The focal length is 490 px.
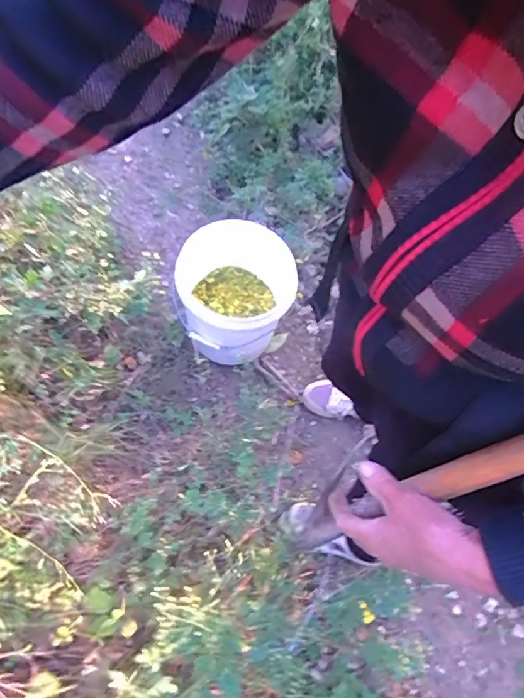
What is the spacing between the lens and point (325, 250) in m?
1.50

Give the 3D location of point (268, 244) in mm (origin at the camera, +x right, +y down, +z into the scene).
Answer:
(14, -235, 1178)

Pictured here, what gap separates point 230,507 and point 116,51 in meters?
0.93

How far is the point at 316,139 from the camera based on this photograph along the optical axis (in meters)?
1.59

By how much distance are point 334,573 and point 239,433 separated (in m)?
0.39

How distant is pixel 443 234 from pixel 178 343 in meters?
1.10

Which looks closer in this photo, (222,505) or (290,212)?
(222,505)

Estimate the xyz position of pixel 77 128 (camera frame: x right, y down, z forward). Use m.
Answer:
(-0.108, -0.126, 0.307)

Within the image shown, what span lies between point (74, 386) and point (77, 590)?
0.52 metres

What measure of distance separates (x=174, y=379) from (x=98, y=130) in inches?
39.44

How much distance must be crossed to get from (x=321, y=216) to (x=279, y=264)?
34.7 cm

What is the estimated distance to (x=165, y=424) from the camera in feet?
3.90

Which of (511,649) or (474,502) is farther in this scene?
(511,649)

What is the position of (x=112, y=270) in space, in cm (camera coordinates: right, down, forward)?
(-40.2, -20.2, 135.9)

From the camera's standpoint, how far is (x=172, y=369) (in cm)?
128.7

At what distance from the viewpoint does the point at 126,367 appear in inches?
48.98

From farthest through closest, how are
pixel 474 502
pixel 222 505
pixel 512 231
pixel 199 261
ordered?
pixel 199 261 > pixel 222 505 > pixel 474 502 > pixel 512 231

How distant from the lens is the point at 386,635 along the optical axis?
105.3 centimetres

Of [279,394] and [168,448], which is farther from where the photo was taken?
[279,394]

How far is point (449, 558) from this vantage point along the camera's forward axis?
32.8 cm

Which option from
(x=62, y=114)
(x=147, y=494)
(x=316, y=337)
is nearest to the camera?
(x=62, y=114)

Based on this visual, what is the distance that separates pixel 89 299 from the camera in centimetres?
105.3

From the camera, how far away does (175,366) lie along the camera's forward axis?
1.29 meters
